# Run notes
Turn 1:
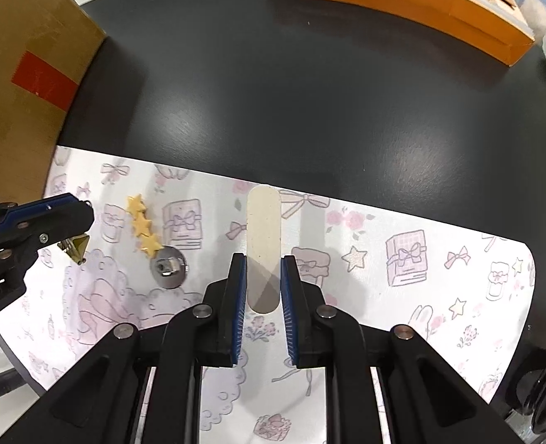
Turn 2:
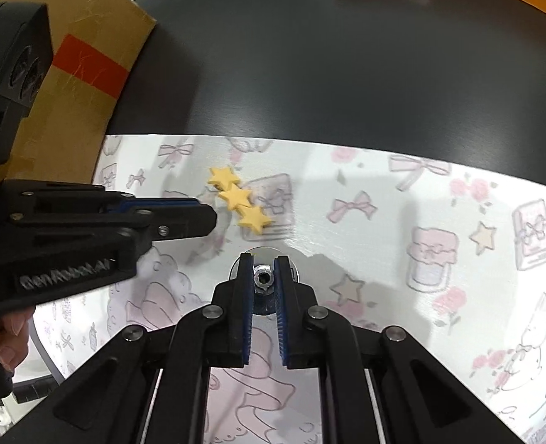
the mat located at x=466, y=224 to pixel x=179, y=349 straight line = 15.6cm
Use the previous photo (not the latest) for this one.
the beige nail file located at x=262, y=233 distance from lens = 12.3cm
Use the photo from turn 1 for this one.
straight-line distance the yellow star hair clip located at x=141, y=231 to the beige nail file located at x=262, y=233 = 13.5cm
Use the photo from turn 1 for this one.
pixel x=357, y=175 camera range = 19.4cm
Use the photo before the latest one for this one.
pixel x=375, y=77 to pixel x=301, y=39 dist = 8.4cm
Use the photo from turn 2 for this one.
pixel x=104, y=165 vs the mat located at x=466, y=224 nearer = the mat located at x=466, y=224
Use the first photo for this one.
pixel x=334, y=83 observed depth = 20.2cm
